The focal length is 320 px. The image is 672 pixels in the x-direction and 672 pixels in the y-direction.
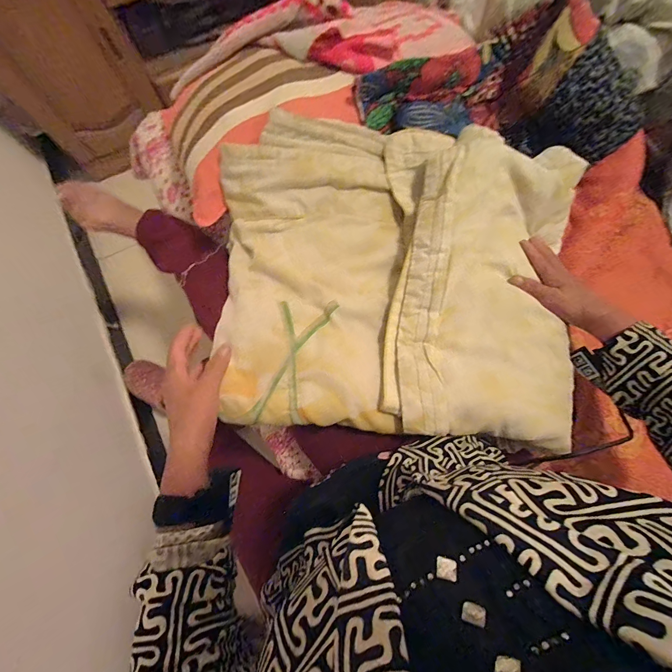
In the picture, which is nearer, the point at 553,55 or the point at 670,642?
the point at 670,642

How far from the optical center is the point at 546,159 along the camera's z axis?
20.68 inches

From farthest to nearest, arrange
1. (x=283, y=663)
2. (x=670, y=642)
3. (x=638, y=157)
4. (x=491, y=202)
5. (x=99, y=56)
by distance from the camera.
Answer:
(x=99, y=56), (x=638, y=157), (x=491, y=202), (x=283, y=663), (x=670, y=642)

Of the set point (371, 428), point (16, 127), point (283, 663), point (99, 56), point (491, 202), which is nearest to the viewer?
point (283, 663)

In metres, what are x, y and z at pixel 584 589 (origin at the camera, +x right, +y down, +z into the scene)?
(0.138, 0.141, 0.178)

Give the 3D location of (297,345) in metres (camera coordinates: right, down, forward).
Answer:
(-0.050, 0.013, 0.420)

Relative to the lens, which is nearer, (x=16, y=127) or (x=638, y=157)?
(x=638, y=157)

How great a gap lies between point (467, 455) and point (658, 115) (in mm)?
642

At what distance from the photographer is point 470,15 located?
62.1 centimetres

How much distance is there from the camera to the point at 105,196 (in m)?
0.635

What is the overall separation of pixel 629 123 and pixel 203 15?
4.363 ft

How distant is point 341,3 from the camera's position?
48.7cm

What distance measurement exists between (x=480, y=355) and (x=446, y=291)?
99 mm

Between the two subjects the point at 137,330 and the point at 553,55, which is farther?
the point at 137,330

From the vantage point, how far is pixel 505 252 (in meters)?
0.476

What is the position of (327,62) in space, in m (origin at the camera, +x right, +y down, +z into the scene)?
(-0.014, -0.430, 0.502)

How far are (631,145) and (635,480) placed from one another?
0.518 meters

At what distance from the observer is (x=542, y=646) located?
0.545 ft

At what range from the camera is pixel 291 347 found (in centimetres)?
42.0

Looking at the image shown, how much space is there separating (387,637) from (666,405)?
15.62 inches

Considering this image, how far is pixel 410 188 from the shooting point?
1.668 ft

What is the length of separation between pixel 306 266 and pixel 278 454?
0.337 metres

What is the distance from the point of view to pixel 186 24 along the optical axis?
1.106 m
